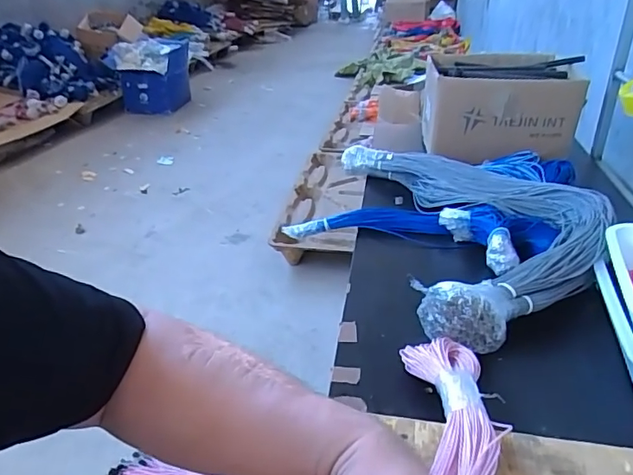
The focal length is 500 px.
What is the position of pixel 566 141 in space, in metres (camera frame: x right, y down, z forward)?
(0.624, -0.239, 1.253)

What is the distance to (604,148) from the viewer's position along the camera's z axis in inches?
56.68

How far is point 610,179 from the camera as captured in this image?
135.0 centimetres

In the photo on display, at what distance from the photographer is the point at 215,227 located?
2.280 meters

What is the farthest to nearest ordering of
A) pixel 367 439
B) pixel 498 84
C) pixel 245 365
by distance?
1. pixel 498 84
2. pixel 245 365
3. pixel 367 439

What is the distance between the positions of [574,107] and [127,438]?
46.53 inches

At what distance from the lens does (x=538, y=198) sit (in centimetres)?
95.7

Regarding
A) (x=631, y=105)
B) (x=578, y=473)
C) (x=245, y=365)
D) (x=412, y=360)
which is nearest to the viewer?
(x=245, y=365)

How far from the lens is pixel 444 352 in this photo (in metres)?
0.639

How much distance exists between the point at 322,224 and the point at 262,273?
107.1cm

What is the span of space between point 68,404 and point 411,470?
24.0 cm

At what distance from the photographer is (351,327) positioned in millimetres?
749

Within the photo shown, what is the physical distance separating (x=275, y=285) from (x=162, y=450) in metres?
1.634

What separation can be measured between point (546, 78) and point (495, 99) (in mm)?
141

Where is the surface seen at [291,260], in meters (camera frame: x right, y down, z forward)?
(-0.100, 0.095, 2.043)

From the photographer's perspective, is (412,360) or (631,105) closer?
(412,360)

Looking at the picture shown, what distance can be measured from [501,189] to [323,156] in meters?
1.771

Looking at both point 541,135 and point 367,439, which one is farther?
point 541,135

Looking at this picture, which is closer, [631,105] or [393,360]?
[393,360]

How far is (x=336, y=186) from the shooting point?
2376 mm

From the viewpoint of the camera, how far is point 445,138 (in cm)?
134.0

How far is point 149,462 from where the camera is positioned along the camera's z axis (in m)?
1.223

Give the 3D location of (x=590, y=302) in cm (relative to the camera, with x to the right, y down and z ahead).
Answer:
(42.4, 10.0, 77.4)
